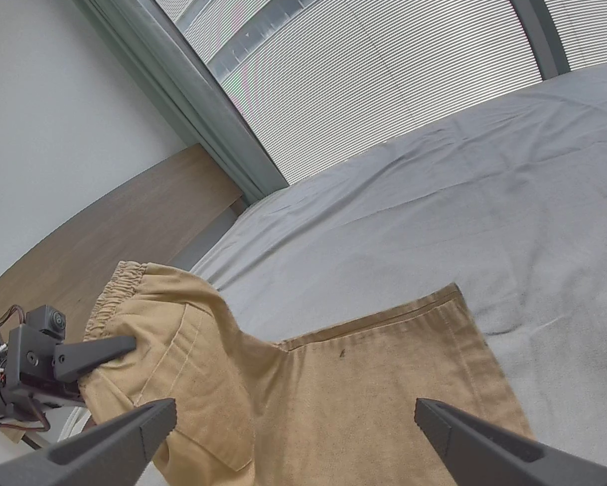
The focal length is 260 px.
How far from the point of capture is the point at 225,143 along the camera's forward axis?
128.0 cm

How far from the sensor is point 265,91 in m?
1.19

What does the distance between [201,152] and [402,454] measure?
1502mm

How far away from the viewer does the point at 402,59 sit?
0.92 meters

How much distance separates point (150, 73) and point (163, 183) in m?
0.65

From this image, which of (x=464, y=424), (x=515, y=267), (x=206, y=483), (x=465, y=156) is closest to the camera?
(x=464, y=424)

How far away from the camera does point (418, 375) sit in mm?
201

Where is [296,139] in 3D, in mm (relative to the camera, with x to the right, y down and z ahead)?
(-34, -524, 1274)

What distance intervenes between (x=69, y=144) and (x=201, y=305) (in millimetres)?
1206

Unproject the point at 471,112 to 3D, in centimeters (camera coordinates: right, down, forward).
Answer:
(56.1, -44.6, 73.9)

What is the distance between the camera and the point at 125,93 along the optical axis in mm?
1123

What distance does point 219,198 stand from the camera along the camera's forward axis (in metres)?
1.33

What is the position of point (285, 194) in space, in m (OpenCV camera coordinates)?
(-0.083, -0.223, 1.187)

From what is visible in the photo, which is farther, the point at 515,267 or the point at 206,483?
the point at 515,267

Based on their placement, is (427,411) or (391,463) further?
(391,463)

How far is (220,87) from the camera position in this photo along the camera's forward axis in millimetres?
1242

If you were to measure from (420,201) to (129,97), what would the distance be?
1.52 meters

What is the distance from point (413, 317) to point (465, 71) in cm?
113.1

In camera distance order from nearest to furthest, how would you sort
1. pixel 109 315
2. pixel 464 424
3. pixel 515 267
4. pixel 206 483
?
pixel 464 424 → pixel 206 483 → pixel 109 315 → pixel 515 267

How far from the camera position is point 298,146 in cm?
129.1

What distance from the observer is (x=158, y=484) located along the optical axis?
22.1cm

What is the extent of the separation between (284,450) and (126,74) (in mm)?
1812

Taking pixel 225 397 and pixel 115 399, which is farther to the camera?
pixel 225 397
